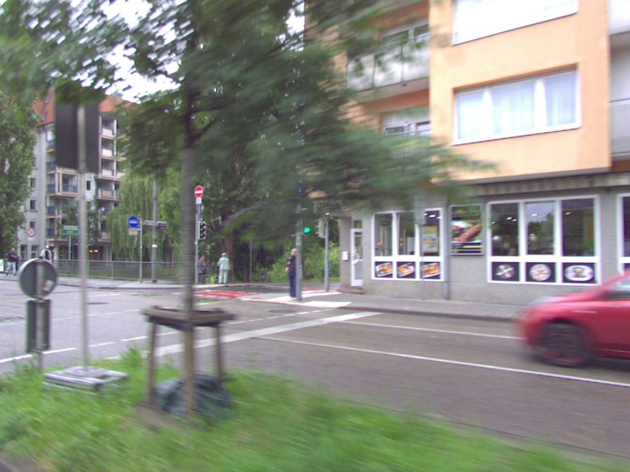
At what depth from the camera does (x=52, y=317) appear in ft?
38.6

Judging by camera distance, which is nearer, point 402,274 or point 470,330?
point 470,330

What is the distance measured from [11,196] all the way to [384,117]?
52.8 meters

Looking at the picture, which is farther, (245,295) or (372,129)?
(245,295)

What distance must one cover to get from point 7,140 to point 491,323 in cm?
5013

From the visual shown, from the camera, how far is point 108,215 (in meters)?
58.8

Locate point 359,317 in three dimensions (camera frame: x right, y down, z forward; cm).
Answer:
(120, 215, 1289)

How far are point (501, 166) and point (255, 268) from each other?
2872cm

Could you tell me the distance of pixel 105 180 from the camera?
2500 inches

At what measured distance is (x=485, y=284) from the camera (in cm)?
1456

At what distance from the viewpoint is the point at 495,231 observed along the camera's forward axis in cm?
316

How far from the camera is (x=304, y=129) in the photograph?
271 centimetres

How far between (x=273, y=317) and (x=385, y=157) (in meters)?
10.3

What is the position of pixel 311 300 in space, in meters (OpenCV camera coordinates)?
(-0.12, 2.26, 16.94)

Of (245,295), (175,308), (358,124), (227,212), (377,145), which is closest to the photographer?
(377,145)

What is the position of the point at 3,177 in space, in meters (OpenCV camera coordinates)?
(-32.28, -5.93, 47.63)

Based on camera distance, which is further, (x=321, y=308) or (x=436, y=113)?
(x=321, y=308)

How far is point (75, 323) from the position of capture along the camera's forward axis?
10.6 meters

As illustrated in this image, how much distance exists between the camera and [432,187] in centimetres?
299

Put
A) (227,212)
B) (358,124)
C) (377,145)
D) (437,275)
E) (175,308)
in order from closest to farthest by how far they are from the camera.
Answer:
(377,145), (358,124), (175,308), (437,275), (227,212)

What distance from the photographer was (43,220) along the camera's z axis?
59983mm

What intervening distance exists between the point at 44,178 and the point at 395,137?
224 ft

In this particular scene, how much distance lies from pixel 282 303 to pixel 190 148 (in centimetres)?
1291
